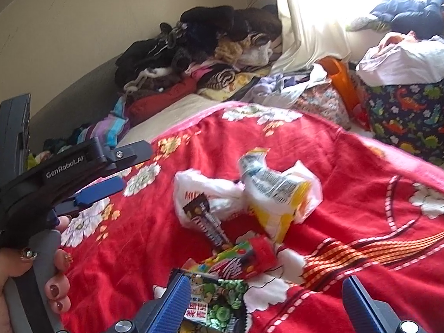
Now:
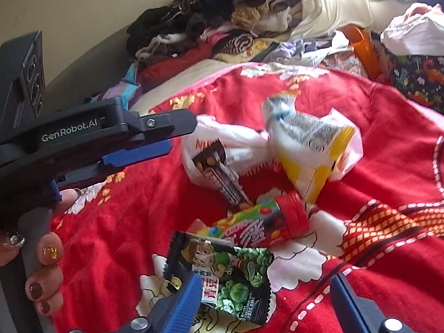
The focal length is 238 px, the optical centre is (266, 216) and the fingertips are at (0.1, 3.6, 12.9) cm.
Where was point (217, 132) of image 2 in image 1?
[202, 185]
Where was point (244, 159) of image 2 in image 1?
[225, 208]
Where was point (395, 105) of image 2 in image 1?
[355, 150]
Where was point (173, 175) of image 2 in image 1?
[165, 218]
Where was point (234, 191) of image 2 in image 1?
[217, 235]
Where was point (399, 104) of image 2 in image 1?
[359, 149]
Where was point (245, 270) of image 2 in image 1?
[227, 296]
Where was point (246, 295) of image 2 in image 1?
[228, 315]
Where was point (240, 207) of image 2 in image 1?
[222, 248]
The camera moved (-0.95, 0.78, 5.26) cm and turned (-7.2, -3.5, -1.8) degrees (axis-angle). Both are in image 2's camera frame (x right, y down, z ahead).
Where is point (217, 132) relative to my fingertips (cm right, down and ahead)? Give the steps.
Match in image 1: (202, 185)
Lens distortion: too large to triangulate
Estimated depth ≈ 20.7 cm
Right of the camera ≈ -4.5 cm
Down from the camera ≈ -7.8 cm
From the fingertips = (right, down, depth) − fingertips = (-4.5, -7.8, 20.7) − (0.1, 3.6, 12.9) = (-4.6, -11.4, 7.8) cm
Between the fingers? no
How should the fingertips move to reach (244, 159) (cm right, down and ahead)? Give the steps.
Match in image 1: (225, 208)
Lens distortion: small
Corrected for the turn = (225, 208) rotated by (7.2, 3.5, 1.8) degrees = (240, 177)
Parallax in y = 177 − 159 = 18 px
Pixels from centre = 177 − 216 = -39 px
Depth = (focal length × move down − pixels from centre × move ahead) / parallax = (238 × 0.78 − (-39) × 5.26) / 18 = (185.64 − (-205.14)) / 18 = 390.78 / 18 = 21.7 cm
Right of the camera = (x − centre x) × depth / focal length = (244 − 266) × 21.7 / 238 = -2.0 cm
Down from the camera = (y − centre y) × depth / focal length = (159 − 216) × 21.7 / 238 = -5.2 cm
From the fingertips = (right, down, depth) − fingertips = (-2.0, -5.2, 21.7) − (0.1, 3.6, 12.9) = (-2.1, -8.8, 8.8) cm
Between the fingers? no
